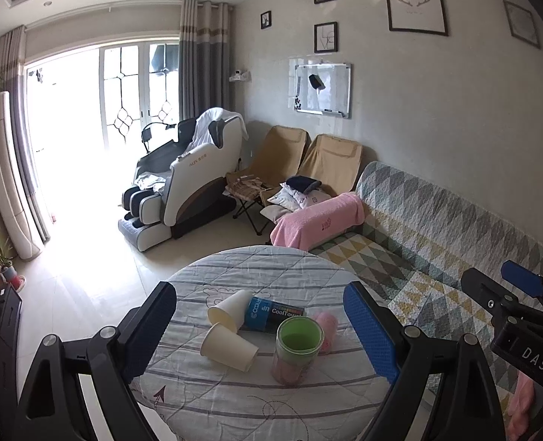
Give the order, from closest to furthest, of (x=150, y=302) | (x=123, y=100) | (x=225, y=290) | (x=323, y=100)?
1. (x=150, y=302)
2. (x=225, y=290)
3. (x=323, y=100)
4. (x=123, y=100)

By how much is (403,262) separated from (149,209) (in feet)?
5.956

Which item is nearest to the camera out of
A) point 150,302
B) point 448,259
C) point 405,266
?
point 150,302

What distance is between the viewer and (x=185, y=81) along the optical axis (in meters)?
2.119

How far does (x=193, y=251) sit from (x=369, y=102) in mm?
1763

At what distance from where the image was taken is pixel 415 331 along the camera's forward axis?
7.2 cm

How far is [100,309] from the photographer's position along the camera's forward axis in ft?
3.819

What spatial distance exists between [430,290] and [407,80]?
4.105 feet

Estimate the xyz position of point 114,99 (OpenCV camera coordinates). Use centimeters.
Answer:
(-176.1, -138.0, 191.1)

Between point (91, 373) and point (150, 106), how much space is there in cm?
295.4

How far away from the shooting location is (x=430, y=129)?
1.097 metres

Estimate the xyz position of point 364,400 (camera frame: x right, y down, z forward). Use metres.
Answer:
(0.170, 0.315, 0.290)

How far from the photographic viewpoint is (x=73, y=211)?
6.738 feet

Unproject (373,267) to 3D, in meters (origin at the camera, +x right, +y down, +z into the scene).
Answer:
(0.549, 0.250, 1.140)

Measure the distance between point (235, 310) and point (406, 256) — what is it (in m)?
1.174

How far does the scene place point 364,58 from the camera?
1.250 m

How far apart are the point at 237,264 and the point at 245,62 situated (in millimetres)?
2546

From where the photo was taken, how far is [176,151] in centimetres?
215.5

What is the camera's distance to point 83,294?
4.039 feet

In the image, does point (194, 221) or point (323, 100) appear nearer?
point (323, 100)

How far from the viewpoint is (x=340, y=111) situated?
1.584m

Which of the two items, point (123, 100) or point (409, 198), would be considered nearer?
point (409, 198)

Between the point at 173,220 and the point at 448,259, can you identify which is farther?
the point at 173,220
